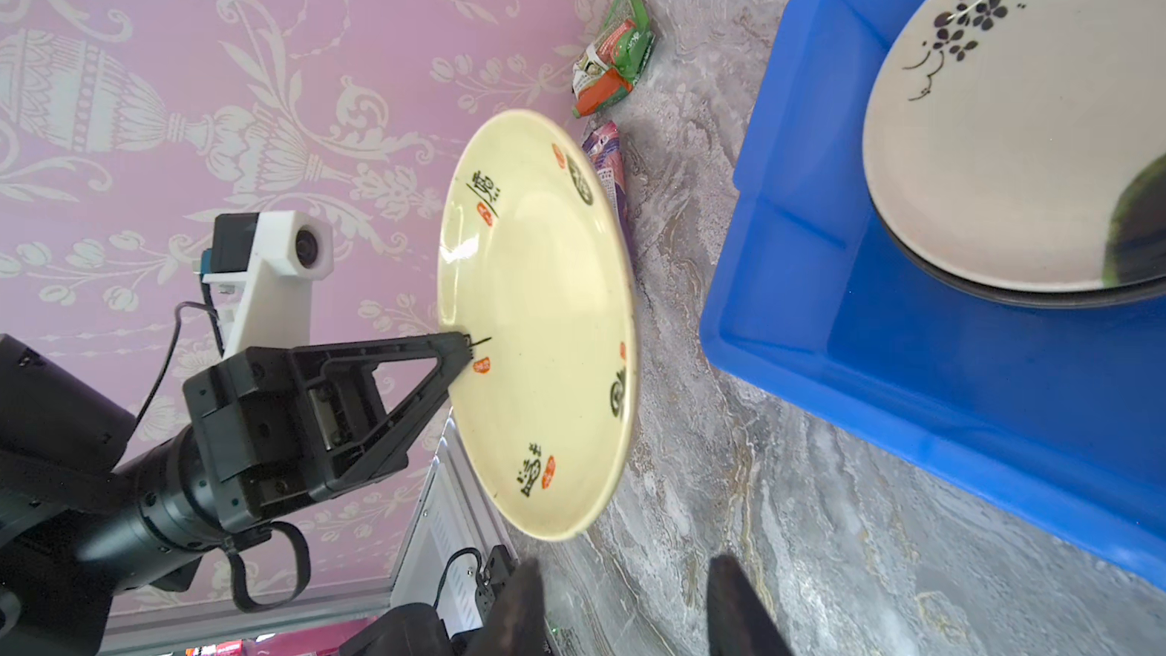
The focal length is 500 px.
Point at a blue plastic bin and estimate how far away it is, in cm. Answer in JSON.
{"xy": [1141, 424], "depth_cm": 18.9}
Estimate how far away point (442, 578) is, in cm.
59.7
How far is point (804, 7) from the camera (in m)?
0.230
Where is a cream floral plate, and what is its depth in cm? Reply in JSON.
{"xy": [537, 281], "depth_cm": 20.7}
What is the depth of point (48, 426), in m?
0.208
